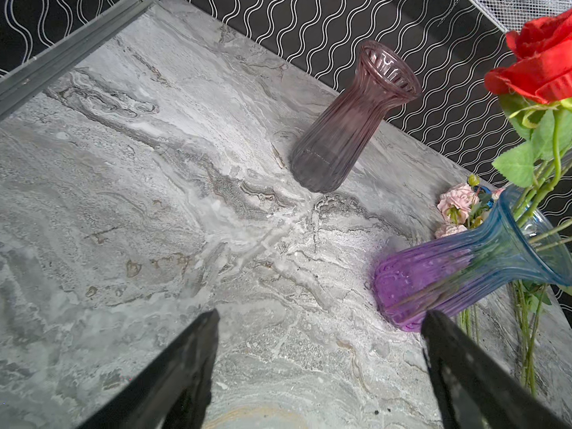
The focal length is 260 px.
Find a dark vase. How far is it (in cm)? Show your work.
Pixel: (325, 154)
Edges: (295, 178), (400, 58)
Size in pixels = sqrt((400 - 295)^2 + (178 - 58)^2) = 159 px
Actual size ≈ 22.7 cm
Distance from the camera = focal length * actual size / size in pixels = 260 * 22.7 / 159 = 37.1 cm
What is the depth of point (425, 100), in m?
0.718
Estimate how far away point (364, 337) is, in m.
0.347
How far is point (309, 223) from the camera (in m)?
0.406
